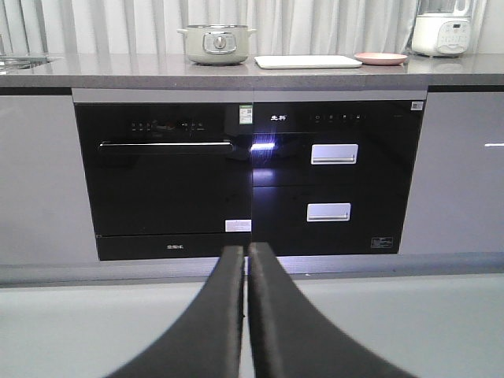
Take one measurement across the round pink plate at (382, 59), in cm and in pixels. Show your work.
Physical span ≈ 17.8 cm
Edges: (356, 59), (405, 59)
Apparent span = 405 − 356 = 49 px
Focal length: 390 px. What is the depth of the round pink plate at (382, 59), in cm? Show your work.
Distance = focal length × physical span ÷ apparent span = 390 × 17.8 ÷ 49 = 141.7 cm
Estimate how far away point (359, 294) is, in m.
1.507
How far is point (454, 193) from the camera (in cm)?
148.4
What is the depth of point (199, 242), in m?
1.510
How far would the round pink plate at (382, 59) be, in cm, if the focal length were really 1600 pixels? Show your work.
Distance = focal length × physical span ÷ apparent span = 1600 × 17.8 ÷ 49 = 581.2 cm
